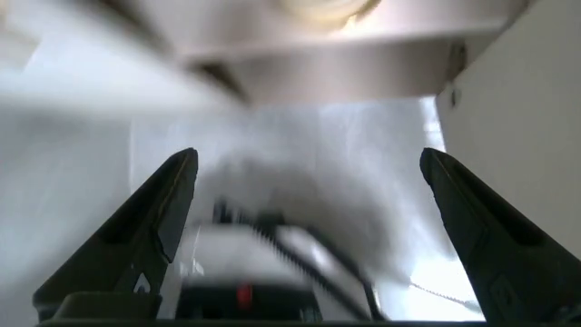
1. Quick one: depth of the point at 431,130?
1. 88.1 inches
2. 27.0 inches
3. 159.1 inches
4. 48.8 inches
2
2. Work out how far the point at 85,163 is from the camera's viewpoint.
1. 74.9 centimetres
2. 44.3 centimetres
1
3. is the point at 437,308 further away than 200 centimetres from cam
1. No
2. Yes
1
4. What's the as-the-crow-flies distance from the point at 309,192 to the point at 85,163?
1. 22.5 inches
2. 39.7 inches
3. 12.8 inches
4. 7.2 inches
1
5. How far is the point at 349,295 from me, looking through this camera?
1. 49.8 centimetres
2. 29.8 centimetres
1
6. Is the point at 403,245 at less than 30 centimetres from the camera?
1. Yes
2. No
2
